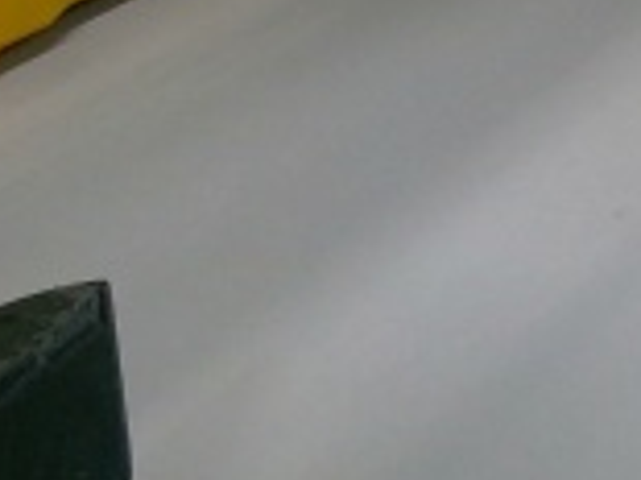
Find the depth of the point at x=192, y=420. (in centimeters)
approx. 17.0 centimeters
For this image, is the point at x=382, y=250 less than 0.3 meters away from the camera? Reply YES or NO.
YES
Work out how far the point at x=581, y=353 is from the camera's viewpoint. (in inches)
approx. 6.6 inches
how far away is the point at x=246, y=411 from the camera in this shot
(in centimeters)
approx. 17.0 centimeters
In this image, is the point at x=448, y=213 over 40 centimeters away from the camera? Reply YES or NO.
NO
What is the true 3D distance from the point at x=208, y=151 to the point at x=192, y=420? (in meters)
approx. 0.076 meters
